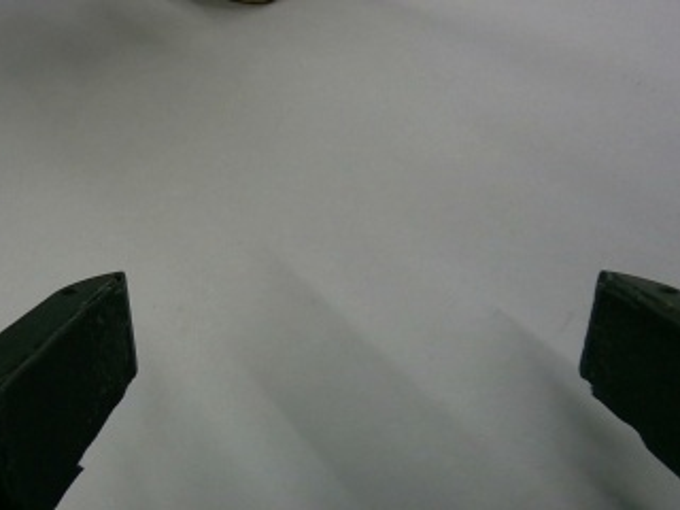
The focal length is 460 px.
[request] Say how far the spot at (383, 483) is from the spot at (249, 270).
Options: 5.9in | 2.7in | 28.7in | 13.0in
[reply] 2.7in
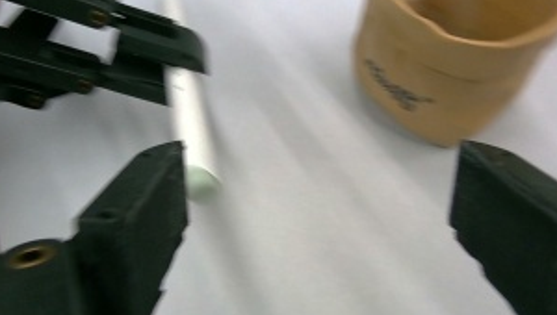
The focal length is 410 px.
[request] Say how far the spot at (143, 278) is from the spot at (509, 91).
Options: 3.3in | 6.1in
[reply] 6.1in
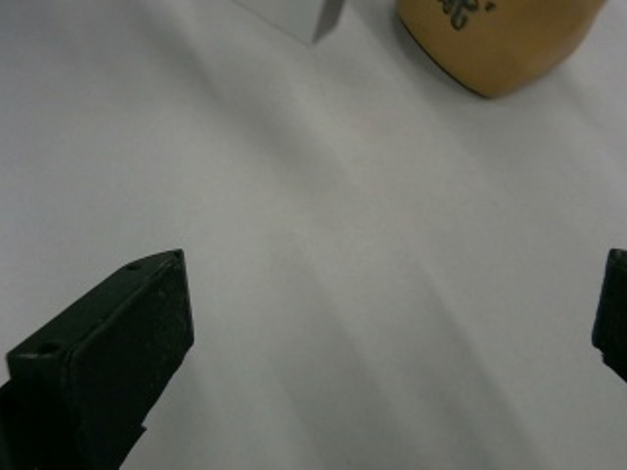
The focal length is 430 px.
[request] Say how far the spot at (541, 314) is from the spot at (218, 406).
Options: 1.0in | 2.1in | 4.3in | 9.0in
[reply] 4.3in
